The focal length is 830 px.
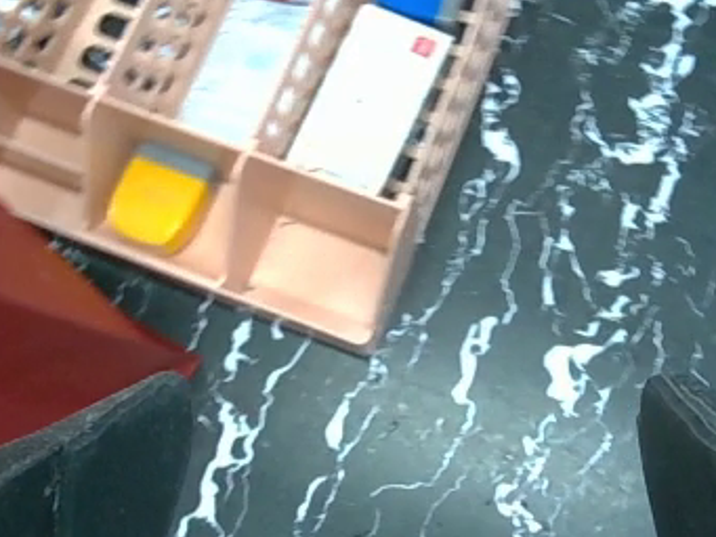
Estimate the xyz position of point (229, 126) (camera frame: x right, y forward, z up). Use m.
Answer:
(-0.072, 0.492, 0.081)

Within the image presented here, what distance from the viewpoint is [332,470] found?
451mm

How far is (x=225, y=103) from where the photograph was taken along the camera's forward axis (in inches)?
19.52

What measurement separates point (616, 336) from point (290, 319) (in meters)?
0.181

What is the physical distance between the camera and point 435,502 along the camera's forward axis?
1.447 feet

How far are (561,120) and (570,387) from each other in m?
0.161

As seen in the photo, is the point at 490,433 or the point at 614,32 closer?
the point at 490,433

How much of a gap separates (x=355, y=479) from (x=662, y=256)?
215 millimetres

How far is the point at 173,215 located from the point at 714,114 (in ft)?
1.051

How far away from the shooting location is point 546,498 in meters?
0.435

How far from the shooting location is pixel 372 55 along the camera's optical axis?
1.534 feet

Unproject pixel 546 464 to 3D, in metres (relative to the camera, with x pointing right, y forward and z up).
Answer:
(0.103, 0.440, -0.107)

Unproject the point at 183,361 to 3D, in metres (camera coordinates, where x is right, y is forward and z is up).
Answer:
(-0.091, 0.452, -0.050)

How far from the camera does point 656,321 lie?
1.489ft

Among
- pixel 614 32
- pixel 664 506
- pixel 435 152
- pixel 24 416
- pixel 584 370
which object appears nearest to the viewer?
pixel 664 506

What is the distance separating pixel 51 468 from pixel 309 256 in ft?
1.245

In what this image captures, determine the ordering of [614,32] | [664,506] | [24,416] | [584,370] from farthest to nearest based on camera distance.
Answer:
[614,32], [584,370], [24,416], [664,506]

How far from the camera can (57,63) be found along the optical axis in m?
0.523

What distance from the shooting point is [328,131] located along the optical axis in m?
0.457

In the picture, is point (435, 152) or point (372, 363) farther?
point (372, 363)

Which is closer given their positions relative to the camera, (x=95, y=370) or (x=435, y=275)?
(x=95, y=370)

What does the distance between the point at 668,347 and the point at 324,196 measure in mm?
210

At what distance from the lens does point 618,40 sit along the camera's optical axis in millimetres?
500
